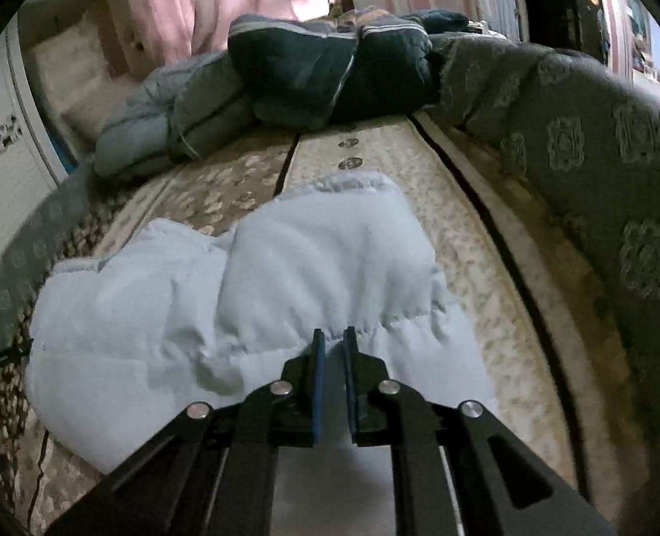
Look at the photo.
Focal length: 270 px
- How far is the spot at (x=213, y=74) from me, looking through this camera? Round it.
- 25 inches.
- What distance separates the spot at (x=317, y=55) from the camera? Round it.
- 21 inches.
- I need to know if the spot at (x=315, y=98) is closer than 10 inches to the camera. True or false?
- False.
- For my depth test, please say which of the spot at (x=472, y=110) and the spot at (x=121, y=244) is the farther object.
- The spot at (x=121, y=244).
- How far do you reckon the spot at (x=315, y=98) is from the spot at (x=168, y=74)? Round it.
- 31 inches.
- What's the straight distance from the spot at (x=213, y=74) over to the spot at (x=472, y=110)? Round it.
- 30 inches.
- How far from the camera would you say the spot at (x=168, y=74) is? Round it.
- 30 inches.
